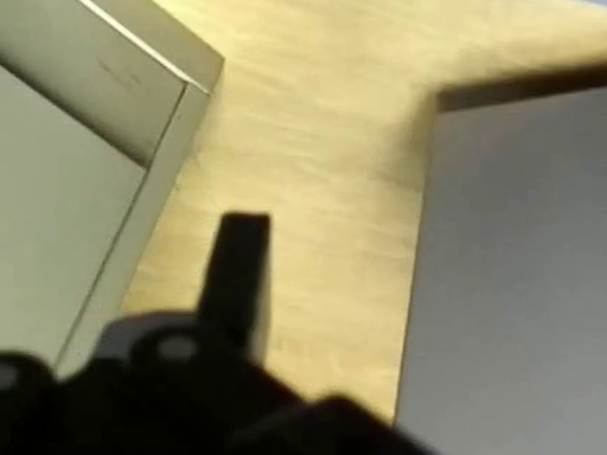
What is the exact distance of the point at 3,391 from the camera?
114 mm

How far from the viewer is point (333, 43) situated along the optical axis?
59.8 centimetres

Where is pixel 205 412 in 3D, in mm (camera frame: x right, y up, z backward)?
(-11, -20, -112)

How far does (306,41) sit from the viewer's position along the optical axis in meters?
0.60

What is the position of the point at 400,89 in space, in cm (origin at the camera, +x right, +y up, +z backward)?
(5.9, 8.4, -61.3)

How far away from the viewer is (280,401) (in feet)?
0.38

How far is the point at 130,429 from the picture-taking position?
11.4cm

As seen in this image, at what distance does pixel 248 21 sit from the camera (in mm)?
596

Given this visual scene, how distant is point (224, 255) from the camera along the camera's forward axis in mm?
151

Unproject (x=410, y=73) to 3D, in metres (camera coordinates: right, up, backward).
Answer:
(0.064, 0.093, -0.604)

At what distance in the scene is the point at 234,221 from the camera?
160 millimetres

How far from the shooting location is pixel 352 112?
63.0cm
